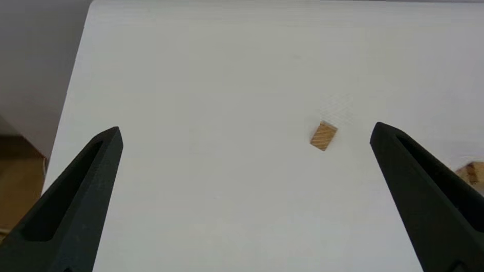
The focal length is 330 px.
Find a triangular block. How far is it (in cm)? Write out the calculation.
Position in the image: (322, 135)
Endpoints: (316, 147), (330, 124)
Size in pixels = √((330 − 316)² + (147 − 124)²) = 27 px
Actual size ≈ 3.8 cm
Distance from the camera = focal length × actual size / size in pixels = 330 × 3.8 / 27 = 46.4 cm
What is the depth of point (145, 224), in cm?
42.4
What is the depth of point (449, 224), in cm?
8.1
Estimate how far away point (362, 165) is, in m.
0.477
